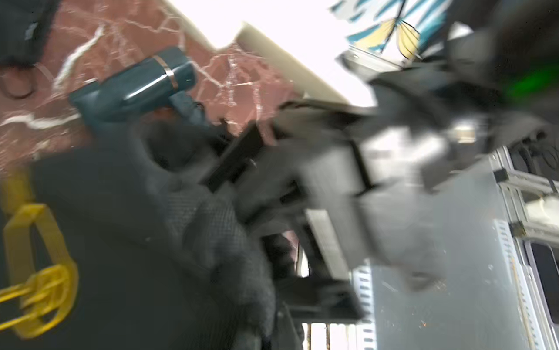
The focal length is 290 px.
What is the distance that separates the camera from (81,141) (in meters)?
0.379

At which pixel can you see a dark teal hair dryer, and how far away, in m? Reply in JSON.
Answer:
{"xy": [136, 87], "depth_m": 0.368}

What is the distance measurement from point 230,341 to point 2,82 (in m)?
0.469

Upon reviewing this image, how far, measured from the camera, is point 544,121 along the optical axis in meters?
0.113

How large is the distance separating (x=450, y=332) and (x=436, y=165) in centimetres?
51.5

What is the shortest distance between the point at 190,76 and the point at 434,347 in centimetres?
55.1

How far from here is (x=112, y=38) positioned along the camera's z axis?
17.31 inches

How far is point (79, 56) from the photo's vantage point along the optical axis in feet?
1.344

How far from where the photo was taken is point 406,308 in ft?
1.662

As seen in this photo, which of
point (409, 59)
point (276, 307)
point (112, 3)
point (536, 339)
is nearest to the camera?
point (276, 307)

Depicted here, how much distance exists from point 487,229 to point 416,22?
1.442 feet

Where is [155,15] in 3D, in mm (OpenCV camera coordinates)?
(-220, -265, 487)

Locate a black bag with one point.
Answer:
[118, 294]

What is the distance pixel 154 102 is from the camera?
392 millimetres

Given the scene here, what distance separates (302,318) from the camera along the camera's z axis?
0.390 feet

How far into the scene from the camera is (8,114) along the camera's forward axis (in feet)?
1.150

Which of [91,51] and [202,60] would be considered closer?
[91,51]

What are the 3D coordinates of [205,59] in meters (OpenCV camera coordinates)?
(-0.133, -0.193, 0.502)

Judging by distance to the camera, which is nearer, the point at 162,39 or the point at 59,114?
the point at 59,114
